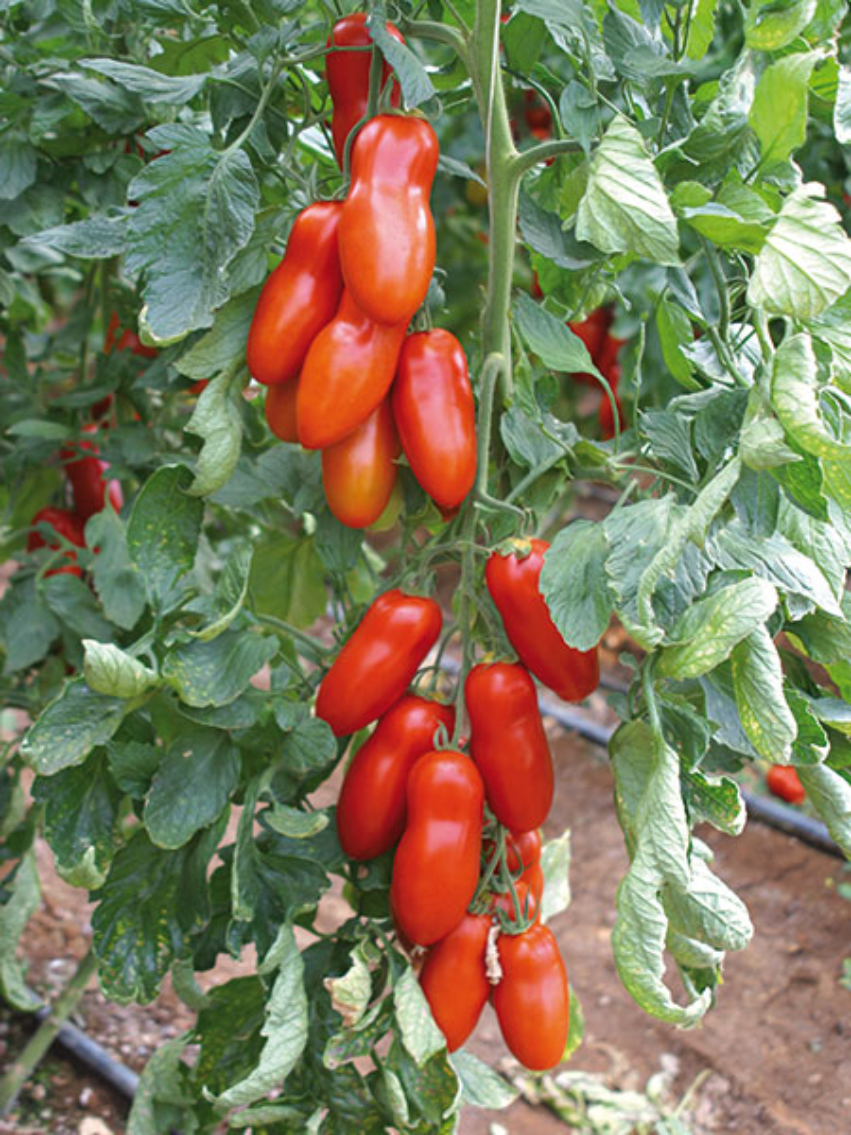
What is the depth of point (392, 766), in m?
0.829
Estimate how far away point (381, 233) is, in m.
0.669
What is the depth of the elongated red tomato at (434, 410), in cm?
73.8
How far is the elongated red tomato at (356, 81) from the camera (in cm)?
73.1
